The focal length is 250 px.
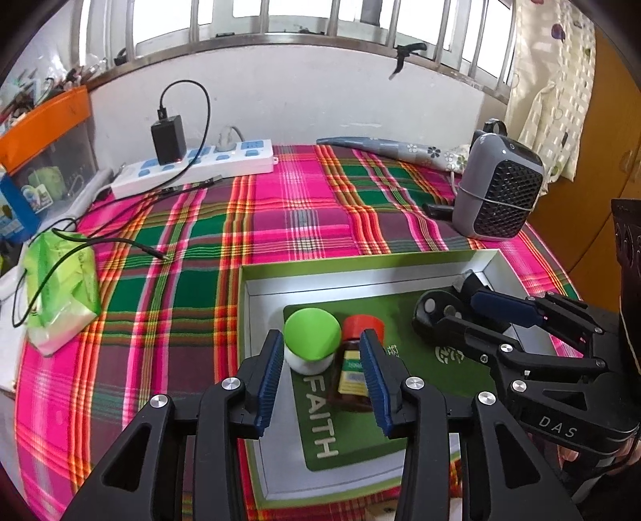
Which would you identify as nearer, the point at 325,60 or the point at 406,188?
the point at 406,188

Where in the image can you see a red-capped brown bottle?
[354,373]

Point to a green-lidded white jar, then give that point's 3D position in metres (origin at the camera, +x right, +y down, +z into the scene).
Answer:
(313, 334), at (-0.004, 0.035, 0.135)

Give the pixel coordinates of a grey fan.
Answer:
(496, 188)

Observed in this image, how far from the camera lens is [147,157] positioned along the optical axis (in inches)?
15.70

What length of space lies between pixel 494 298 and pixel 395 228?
134 mm

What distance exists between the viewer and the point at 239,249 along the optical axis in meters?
0.217

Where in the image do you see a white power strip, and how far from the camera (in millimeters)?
[227,164], 289 millimeters

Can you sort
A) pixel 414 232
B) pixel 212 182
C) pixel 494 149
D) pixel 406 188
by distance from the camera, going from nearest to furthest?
pixel 494 149, pixel 414 232, pixel 212 182, pixel 406 188

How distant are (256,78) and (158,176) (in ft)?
0.931

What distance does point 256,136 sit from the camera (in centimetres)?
45.7

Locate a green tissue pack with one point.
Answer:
[60,289]

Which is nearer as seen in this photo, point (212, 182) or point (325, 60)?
point (212, 182)

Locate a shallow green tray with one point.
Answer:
[361, 260]

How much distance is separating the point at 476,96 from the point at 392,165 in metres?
0.466

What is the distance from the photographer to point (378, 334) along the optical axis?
0.143 m

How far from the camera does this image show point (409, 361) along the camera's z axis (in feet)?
0.523

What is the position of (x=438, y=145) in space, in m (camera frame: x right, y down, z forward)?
(0.333, -0.359, 0.572)

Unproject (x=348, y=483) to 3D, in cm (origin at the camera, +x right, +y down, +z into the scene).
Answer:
(1.7, 12.2, 10.4)

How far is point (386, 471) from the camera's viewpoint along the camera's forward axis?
0.358 feet

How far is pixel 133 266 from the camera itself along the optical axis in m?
0.192

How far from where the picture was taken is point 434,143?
1.853 feet

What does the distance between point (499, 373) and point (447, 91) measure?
2.218ft
